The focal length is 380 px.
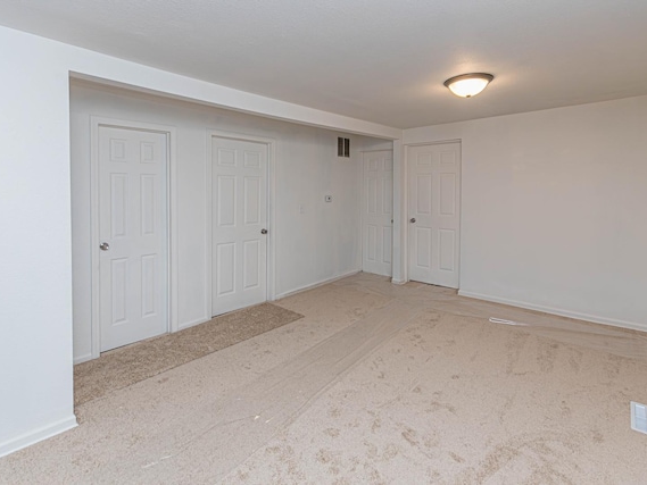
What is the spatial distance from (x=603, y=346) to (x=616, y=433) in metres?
1.42

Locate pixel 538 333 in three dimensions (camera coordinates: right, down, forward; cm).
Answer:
(205, 87, 359)

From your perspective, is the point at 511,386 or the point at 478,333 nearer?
the point at 511,386

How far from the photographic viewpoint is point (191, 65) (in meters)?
2.59

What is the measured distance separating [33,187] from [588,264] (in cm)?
468

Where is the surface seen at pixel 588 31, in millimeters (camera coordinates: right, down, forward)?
(1442, -1150, 2037)

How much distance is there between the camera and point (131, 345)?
11.2ft

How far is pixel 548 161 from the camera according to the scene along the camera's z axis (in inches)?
160

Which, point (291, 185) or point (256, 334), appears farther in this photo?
point (291, 185)

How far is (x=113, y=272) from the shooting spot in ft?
10.9

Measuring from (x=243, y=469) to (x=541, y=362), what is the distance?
2384mm

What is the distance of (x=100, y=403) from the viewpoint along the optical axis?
250 cm

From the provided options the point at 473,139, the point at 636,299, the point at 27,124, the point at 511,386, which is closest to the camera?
the point at 27,124

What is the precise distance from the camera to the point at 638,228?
11.6 ft

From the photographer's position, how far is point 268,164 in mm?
4597

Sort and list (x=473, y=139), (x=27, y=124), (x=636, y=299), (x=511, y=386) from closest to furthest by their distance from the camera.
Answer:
1. (x=27, y=124)
2. (x=511, y=386)
3. (x=636, y=299)
4. (x=473, y=139)

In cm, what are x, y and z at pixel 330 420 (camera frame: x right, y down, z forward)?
(4, 106, 227)

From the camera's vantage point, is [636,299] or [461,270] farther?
[461,270]

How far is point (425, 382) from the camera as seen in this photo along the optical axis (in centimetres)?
271

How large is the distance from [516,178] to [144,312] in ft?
13.7

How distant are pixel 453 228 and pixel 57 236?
4.39 metres

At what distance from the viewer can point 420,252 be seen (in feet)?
18.2

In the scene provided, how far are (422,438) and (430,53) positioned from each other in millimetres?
2276
